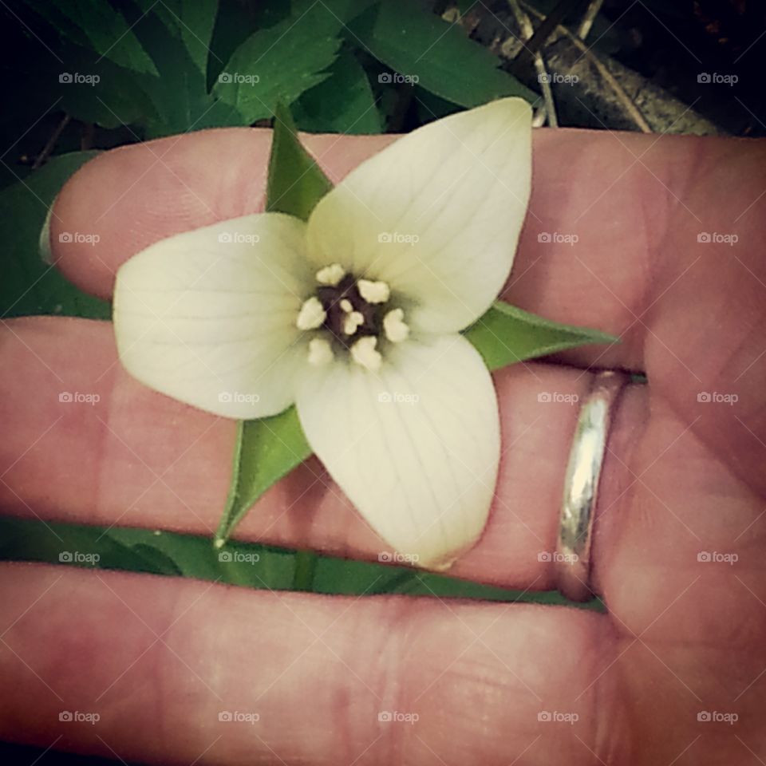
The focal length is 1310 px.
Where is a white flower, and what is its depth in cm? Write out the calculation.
Pixel: (357, 321)
Edges: (232, 417), (529, 178)
Size in pixels = √((529 − 232)² + (417 − 178)²) = 381 px
Physical size ≈ 3.4 cm
Depth = focal length × physical size / size in pixels = 1310 × 3.4 / 381 = 11.7 cm
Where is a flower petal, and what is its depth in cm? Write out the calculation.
Pixel: (436, 213)
Edges: (367, 277), (530, 124)
Size in pixels = √((530 − 367)² + (277 − 124)²) = 224 px
Physical size ≈ 1.9 cm
Depth = focal length × physical size / size in pixels = 1310 × 1.9 / 224 = 11.1 cm
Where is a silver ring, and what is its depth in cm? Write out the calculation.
Pixel: (584, 485)
Edges: (566, 597), (603, 372)
Size in pixels = √((603 − 566)² + (597 − 372)²) = 228 px
Physical size ≈ 2.2 cm
Depth = focal length × physical size / size in pixels = 1310 × 2.2 / 228 = 12.6 cm
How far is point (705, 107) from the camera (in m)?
0.151
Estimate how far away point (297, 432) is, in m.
0.118
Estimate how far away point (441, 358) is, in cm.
11.9
